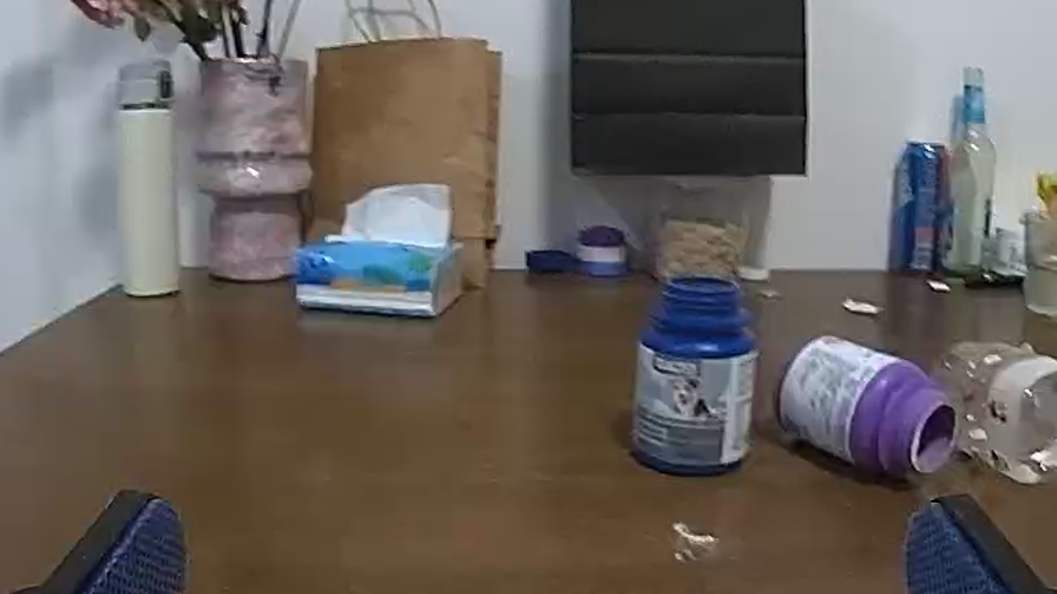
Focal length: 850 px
Prompt: What is the longest dimension of the blue jar at pixel [692, 377]? Answer in a sentence.
Response: The length of the blue jar at pixel [692, 377] is about 10 cm.

Prompt: Find the distance between the purple jar at pixel [862, 405] and the camera. Answer in a sentence.
Response: From the viewpoint of this photo, the purple jar at pixel [862, 405] is 41 cm away.

Prompt: open gripper how much for the blue jar at pixel [692, 377]? Answer in a sentence.
Response: The breadth of the blue jar at pixel [692, 377] is about 6 cm.

Prompt: The blue jar at pixel [692, 377] — depth? Answer in a sentence.
Response: Relative to the camera, the blue jar at pixel [692, 377] sits at a depth of 42 cm.

